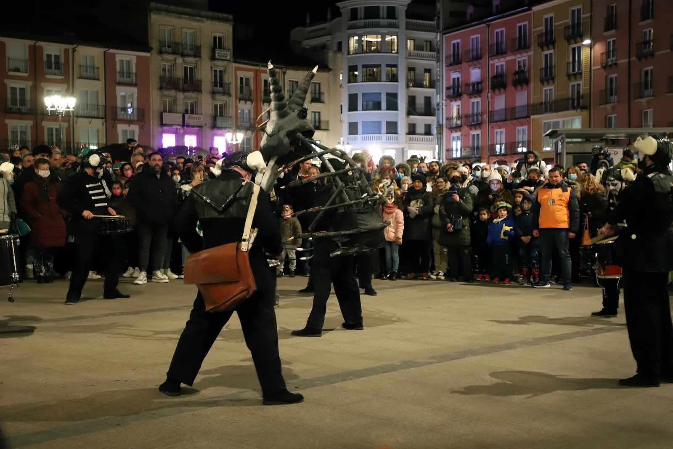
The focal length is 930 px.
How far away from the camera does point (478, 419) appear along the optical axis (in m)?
6.89

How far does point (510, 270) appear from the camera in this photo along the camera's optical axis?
17422mm

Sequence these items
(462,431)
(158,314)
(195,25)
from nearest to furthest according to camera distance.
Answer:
(462,431) < (158,314) < (195,25)

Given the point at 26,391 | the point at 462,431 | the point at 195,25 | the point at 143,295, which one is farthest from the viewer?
the point at 195,25

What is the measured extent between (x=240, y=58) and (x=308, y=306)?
59.4 meters

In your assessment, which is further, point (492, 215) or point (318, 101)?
point (318, 101)

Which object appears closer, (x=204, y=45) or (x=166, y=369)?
(x=166, y=369)

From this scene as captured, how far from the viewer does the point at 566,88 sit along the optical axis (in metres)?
60.6

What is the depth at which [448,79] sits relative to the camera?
2849 inches

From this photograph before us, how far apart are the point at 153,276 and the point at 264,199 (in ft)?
34.3

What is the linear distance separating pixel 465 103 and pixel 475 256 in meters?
53.3

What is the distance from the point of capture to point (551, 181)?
52.6ft

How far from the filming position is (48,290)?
52.1ft

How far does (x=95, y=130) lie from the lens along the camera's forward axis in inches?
2473

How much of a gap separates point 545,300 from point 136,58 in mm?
54214

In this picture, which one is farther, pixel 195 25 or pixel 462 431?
pixel 195 25

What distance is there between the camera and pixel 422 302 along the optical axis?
1429cm

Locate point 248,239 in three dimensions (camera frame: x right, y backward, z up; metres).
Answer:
(-0.70, -7.46, -0.12)

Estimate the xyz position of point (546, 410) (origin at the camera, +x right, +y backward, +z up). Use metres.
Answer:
(1.63, -7.23, -1.44)

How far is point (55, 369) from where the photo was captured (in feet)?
28.8

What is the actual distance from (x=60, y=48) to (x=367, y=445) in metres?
58.5

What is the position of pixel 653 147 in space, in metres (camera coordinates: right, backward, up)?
(2.92, -8.59, 0.71)

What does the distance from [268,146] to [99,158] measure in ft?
18.0
